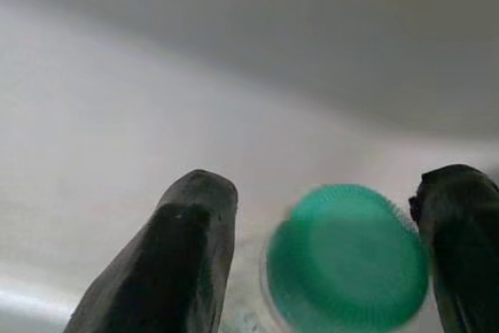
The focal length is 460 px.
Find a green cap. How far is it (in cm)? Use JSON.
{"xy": [348, 263], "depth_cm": 8.5}
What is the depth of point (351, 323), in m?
0.08
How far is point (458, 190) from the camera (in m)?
0.09
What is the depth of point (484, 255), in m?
0.07
